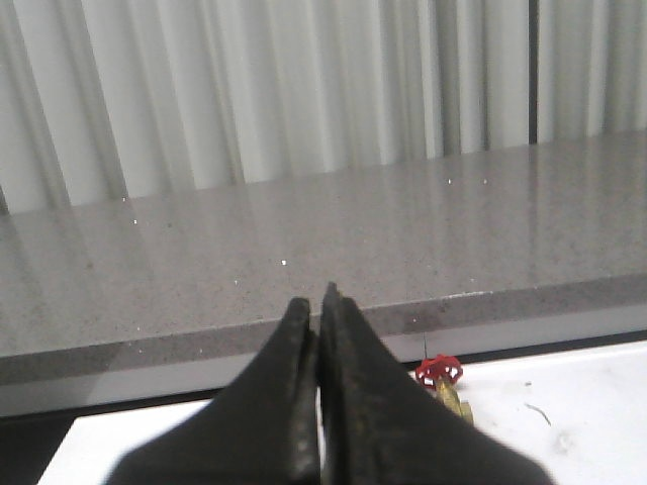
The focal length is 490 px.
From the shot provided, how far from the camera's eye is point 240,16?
1.036m

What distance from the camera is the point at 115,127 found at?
1114 millimetres

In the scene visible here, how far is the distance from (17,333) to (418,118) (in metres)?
0.887

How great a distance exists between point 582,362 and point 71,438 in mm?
584

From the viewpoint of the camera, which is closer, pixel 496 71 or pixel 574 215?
pixel 574 215

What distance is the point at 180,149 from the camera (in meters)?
1.150

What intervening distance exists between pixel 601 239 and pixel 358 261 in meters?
0.310

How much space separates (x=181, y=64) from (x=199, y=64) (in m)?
0.040

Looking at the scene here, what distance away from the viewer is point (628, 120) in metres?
1.170

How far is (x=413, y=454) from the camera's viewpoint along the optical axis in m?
0.061

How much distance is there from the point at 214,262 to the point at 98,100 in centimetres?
60.8

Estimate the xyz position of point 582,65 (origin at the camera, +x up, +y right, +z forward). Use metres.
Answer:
(0.347, 0.578, 1.119)

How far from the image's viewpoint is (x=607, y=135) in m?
1.138

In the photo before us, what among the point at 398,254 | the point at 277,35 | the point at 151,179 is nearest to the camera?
the point at 398,254

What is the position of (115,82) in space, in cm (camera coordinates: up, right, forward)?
(30.1, -45.6, 109.1)

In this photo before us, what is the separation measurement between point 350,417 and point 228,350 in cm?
52.7

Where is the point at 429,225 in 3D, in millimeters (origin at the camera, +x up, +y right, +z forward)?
(-9, 162, 765)

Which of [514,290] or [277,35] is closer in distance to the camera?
[514,290]

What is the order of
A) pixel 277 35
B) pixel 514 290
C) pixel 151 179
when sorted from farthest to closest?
pixel 151 179 > pixel 277 35 > pixel 514 290

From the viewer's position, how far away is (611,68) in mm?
1122

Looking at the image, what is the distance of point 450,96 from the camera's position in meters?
1.147

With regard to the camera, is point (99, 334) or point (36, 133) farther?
point (36, 133)

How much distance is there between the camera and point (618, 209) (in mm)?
723
